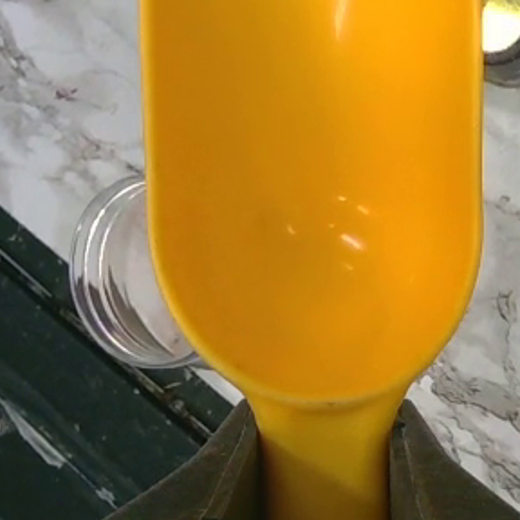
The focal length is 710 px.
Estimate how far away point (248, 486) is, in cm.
10.4
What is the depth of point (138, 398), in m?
0.384
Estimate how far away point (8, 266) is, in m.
0.413
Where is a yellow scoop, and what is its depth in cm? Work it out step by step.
Pixel: (311, 11)
Edge pixels: (176, 317), (459, 317)
Apparent size = 459 − 176 = 283 px
Real size ≈ 5.1 cm
Depth = focal length × real size / apparent size = 710 × 5.1 / 283 = 12.8 cm
